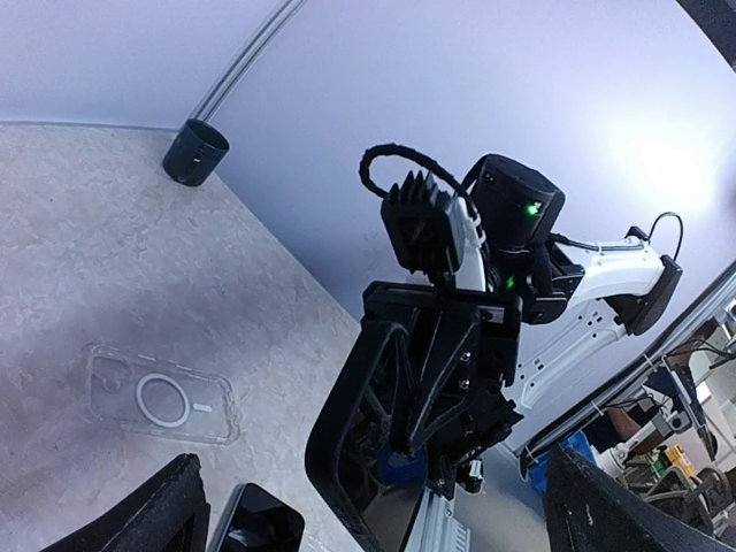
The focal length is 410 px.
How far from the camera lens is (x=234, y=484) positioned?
1.040 ft

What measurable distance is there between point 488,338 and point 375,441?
0.108 meters

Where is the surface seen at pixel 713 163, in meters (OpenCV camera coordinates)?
(0.675, -0.221, 0.574)

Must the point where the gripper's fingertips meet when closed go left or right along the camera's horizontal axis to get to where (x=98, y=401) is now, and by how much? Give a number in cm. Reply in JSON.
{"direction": "left", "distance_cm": 22.4}

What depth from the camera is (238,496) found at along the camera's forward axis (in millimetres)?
305

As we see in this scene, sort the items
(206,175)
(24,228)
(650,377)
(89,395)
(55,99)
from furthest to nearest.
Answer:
(650,377), (206,175), (55,99), (24,228), (89,395)

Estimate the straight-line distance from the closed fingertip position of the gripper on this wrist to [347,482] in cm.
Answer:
4.5

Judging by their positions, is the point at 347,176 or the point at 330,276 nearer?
the point at 347,176

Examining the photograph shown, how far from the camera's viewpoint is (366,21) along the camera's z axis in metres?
0.678

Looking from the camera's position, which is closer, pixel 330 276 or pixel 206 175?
pixel 206 175

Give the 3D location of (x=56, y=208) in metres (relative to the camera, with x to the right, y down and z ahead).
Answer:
(-0.354, -0.077, 0.362)

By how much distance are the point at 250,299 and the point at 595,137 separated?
0.647 metres

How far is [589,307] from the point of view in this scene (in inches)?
19.78

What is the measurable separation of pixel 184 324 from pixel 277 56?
59.5cm

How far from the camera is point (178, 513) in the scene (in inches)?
3.10

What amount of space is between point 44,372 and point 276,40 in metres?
0.741

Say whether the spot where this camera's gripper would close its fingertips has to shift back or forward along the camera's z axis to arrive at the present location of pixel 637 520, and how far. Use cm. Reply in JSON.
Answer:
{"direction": "back", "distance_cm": 4.0}

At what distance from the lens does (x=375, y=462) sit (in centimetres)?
15.7

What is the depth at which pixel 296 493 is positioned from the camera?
1.177ft

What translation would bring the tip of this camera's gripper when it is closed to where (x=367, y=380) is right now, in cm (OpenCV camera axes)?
(-0.2, -1.3, 5.1)

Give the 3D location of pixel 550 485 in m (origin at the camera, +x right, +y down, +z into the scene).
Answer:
(0.047, 0.054, 0.089)

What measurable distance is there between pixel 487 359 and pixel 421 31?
660 millimetres

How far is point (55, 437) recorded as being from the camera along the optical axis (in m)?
0.221

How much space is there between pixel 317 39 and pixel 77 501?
81.1 centimetres

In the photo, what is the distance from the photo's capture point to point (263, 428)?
39.4 cm

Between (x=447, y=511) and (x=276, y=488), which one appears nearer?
(x=276, y=488)

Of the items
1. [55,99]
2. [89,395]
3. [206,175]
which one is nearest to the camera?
[89,395]
